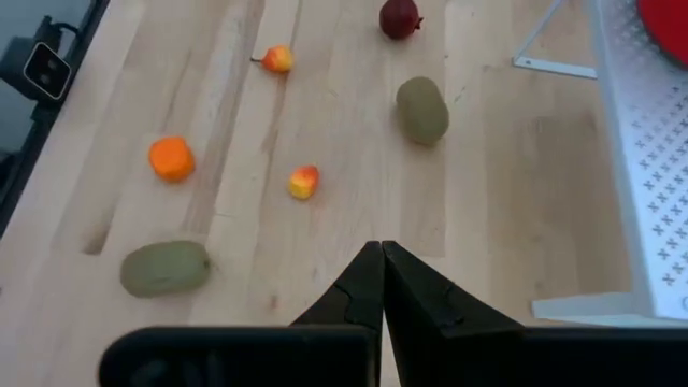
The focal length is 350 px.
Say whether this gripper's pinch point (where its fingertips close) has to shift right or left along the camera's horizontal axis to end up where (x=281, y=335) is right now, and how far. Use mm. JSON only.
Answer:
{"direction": "left", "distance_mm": 17}

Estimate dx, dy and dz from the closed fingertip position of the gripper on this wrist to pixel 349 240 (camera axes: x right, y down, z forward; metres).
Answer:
(-0.006, 0.026, 0.236)

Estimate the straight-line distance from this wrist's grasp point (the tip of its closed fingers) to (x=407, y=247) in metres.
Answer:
0.247

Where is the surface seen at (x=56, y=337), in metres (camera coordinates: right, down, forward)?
(-0.248, 0.122, 0.295)

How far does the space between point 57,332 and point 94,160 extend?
16.3 cm

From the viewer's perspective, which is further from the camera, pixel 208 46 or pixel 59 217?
pixel 208 46

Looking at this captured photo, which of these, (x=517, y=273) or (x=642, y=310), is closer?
(x=642, y=310)

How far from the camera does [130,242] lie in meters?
0.326

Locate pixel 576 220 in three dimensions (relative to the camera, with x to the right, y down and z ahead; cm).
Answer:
(25.2, 2.8, 37.4)

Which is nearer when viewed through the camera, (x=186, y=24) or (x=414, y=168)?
(x=414, y=168)

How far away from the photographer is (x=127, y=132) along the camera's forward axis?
1.191 feet

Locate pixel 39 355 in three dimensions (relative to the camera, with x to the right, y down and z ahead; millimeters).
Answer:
(-257, 135, 289)

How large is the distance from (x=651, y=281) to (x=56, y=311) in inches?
17.95

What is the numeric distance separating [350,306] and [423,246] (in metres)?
0.298

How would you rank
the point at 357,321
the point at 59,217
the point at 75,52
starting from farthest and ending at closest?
the point at 75,52 > the point at 59,217 > the point at 357,321

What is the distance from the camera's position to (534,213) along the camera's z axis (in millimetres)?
373

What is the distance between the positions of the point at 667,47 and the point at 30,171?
0.574 m

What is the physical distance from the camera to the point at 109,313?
0.305 metres

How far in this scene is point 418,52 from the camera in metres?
0.433

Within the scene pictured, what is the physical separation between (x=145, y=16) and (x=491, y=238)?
47.5 cm

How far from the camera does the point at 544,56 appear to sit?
448mm

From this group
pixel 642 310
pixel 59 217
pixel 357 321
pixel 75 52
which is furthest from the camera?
pixel 75 52

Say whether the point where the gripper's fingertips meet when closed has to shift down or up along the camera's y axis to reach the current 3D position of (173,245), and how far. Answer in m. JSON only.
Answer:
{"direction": "down", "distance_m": 0.024}

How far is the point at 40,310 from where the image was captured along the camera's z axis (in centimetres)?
30.0

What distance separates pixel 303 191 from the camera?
338mm

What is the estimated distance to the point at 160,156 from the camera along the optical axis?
0.327 meters

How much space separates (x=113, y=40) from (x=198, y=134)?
0.165m
